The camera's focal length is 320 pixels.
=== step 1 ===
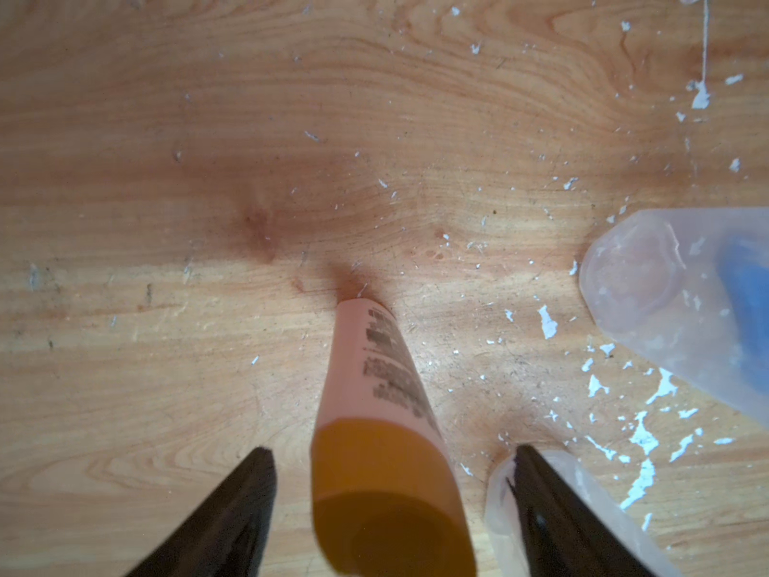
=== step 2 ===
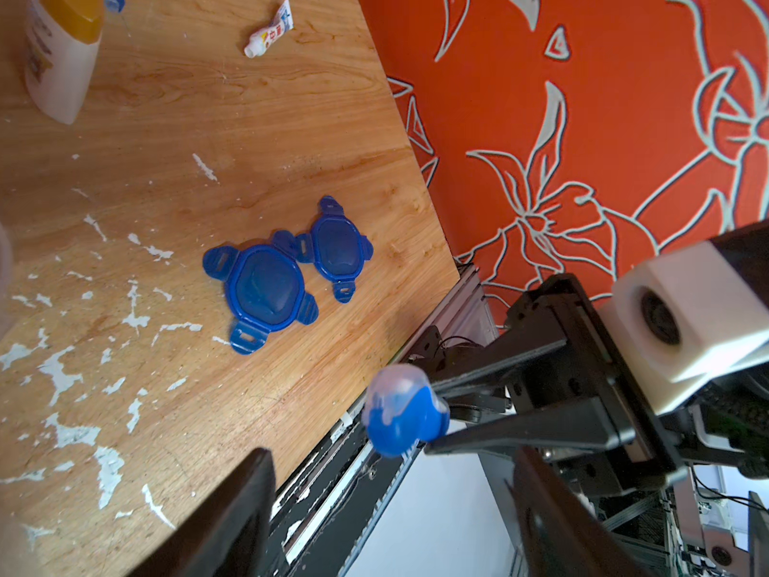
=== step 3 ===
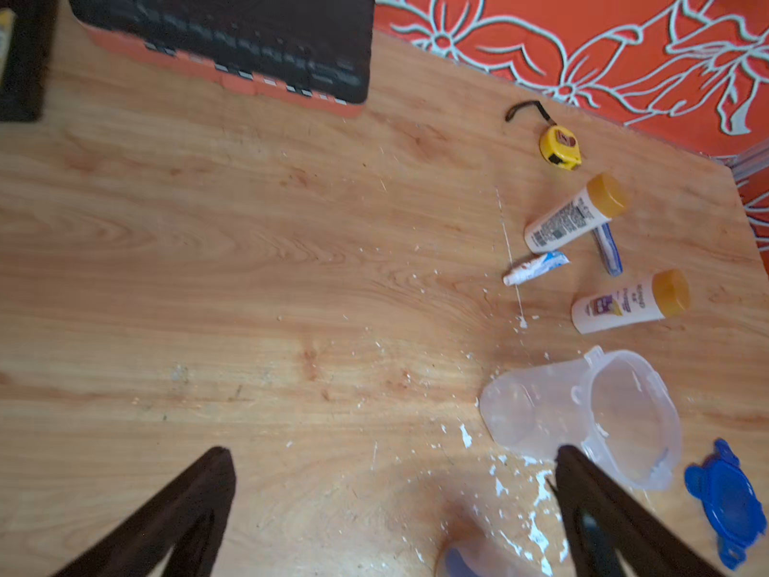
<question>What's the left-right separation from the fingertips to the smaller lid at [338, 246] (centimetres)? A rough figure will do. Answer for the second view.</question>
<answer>left 7</answer>
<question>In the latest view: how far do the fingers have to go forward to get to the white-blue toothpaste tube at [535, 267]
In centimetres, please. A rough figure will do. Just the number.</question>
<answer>29</answer>
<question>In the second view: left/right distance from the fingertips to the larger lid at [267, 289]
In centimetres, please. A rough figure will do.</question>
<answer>left 13</answer>
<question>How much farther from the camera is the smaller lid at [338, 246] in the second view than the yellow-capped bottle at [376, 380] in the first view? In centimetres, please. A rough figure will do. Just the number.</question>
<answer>34</answer>
